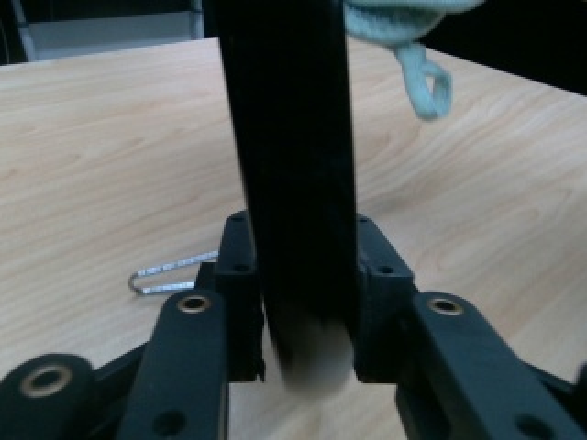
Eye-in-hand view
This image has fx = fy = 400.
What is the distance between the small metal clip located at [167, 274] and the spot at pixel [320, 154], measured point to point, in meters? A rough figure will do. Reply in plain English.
In the real scene, the small metal clip located at [167, 274] and the spot at pixel [320, 154] are separated by 0.16 meters, point to point.
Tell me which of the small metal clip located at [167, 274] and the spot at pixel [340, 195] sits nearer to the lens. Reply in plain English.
Of the small metal clip located at [167, 274] and the spot at pixel [340, 195], the camera is closer to the spot at pixel [340, 195].
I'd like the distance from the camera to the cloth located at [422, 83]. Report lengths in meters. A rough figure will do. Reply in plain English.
The distance between the lens and the cloth located at [422, 83] is 0.17 meters.
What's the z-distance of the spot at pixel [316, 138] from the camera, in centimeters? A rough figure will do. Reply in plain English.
The camera sees the spot at pixel [316, 138] at a depth of 6 centimeters.
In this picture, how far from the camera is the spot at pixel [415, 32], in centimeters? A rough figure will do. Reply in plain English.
From the viewpoint of this photo, the spot at pixel [415, 32] is 17 centimeters away.
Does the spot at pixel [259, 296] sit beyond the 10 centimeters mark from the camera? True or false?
false
